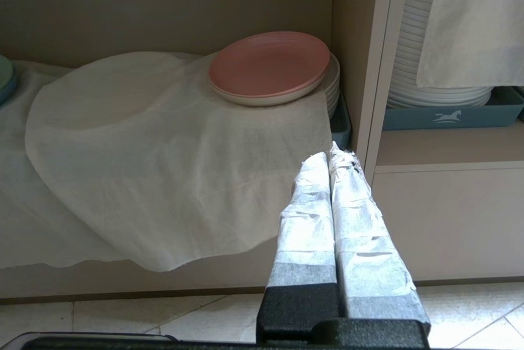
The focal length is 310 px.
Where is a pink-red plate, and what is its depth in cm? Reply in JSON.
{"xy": [269, 65], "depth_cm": 52.7}
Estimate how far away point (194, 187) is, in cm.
46.4
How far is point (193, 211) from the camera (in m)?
0.488
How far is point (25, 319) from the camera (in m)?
0.722
